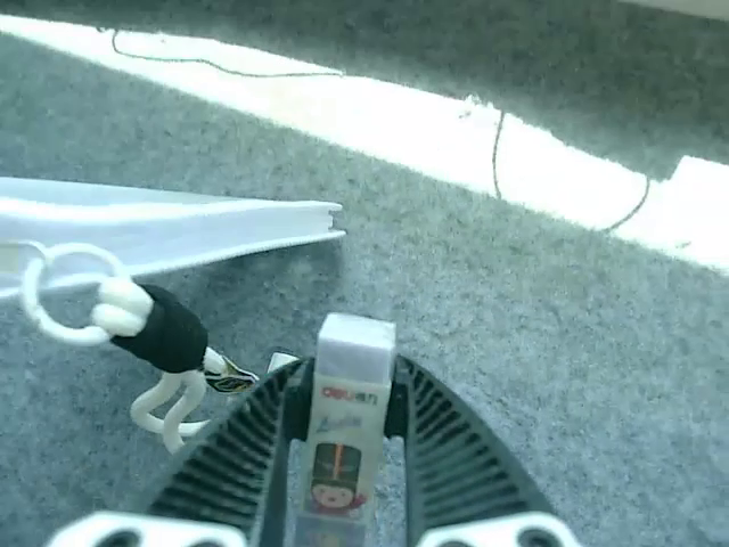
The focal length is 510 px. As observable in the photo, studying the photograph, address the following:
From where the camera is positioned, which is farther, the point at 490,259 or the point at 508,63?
the point at 508,63

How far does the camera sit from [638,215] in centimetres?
30.4

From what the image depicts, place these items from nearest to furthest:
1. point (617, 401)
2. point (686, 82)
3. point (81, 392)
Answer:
point (617, 401) → point (81, 392) → point (686, 82)

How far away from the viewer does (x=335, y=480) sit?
0.12 meters

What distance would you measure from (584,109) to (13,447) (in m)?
0.40

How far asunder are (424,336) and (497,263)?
62 millimetres

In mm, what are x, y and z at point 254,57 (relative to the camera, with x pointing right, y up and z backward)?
(-90, 159, -379)

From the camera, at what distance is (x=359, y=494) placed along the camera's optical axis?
12.3cm

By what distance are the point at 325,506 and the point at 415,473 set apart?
42 mm

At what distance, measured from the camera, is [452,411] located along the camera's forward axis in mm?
107

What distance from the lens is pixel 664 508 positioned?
9.62 inches

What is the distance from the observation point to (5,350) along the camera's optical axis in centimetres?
30.7

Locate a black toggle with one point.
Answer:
[161,329]

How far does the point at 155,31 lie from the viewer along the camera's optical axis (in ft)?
1.31

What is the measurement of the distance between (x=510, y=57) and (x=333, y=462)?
0.32 meters

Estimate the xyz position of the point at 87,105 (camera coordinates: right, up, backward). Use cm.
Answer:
(-21.2, 12.3, -37.6)

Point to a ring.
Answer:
[68,296]

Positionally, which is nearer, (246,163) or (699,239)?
(699,239)

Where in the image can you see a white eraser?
(345, 410)

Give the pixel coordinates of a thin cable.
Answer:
(494, 158)

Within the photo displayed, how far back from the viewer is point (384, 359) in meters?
0.12
